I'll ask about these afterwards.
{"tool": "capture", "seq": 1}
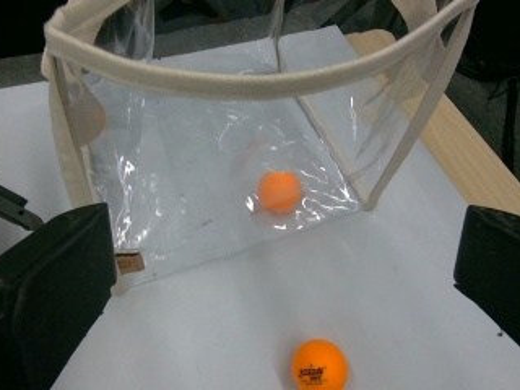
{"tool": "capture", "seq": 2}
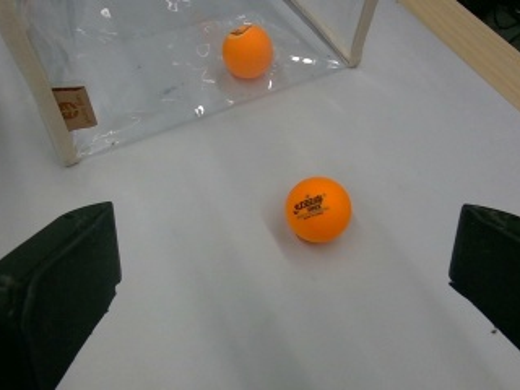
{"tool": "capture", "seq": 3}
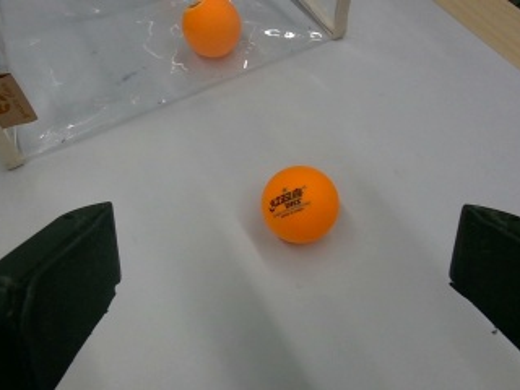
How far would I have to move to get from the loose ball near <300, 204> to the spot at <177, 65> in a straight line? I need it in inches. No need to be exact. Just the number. 6
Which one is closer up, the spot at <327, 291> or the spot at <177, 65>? spot at <327, 291>
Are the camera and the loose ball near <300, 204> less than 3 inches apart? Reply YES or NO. NO
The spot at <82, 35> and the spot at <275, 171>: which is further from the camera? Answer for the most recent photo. spot at <82, 35>
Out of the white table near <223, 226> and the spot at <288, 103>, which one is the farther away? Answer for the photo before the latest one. spot at <288, 103>
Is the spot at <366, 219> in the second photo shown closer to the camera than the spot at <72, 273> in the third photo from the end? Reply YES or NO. NO
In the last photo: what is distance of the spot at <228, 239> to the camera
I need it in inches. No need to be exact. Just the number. 8
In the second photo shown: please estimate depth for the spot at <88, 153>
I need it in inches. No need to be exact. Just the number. 10
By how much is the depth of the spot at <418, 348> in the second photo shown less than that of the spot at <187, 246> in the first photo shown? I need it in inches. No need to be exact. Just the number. 4
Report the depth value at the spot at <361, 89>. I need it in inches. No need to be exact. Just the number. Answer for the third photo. 10
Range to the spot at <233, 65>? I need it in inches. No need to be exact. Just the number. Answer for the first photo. 17
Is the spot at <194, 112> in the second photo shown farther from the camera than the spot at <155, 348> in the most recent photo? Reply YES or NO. YES
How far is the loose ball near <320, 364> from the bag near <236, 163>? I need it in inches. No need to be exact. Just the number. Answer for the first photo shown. 8
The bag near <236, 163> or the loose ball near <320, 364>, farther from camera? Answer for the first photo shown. bag
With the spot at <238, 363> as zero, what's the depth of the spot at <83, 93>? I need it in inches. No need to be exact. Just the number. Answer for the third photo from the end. -4
